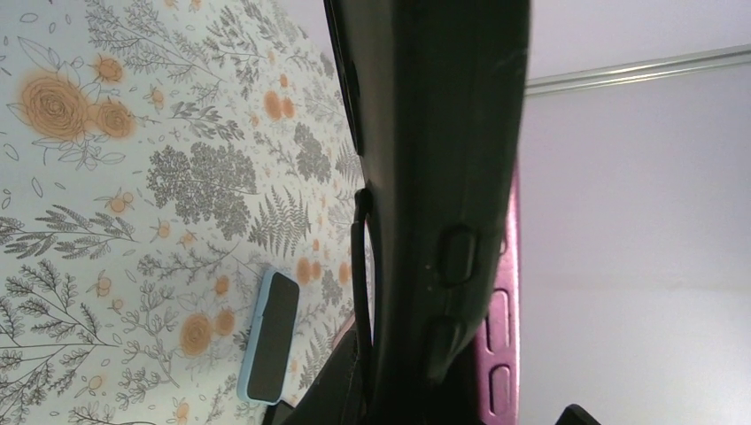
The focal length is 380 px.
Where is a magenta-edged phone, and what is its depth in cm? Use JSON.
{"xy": [504, 293], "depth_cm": 5.0}
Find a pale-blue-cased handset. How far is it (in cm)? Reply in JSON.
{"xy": [269, 338], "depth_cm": 45.4}
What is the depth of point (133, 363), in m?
0.301
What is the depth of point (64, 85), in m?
0.267
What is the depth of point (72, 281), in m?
0.262
